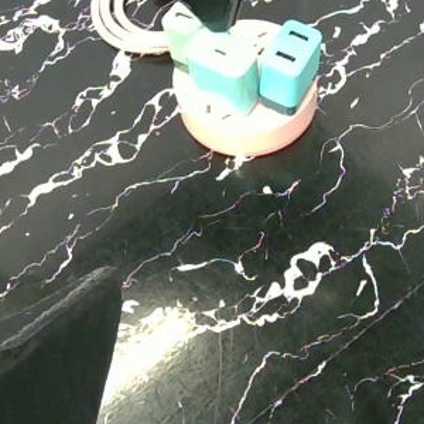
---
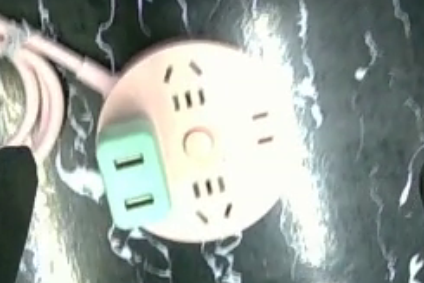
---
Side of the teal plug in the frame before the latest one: right.
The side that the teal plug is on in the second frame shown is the left.
